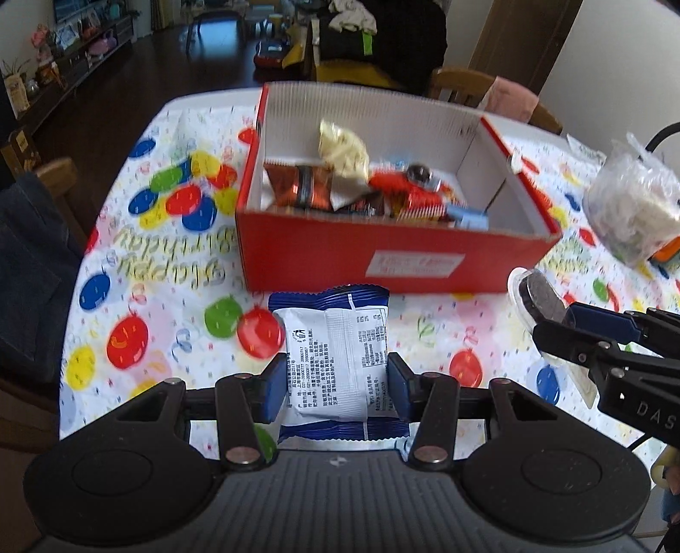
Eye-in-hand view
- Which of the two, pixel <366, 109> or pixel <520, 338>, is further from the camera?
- pixel <366, 109>
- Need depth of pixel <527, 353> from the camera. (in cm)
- roughly 30 centimetres
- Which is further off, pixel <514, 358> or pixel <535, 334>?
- pixel <514, 358>
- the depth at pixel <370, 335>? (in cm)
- roughly 15 centimetres
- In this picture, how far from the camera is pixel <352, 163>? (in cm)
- roughly 34 centimetres
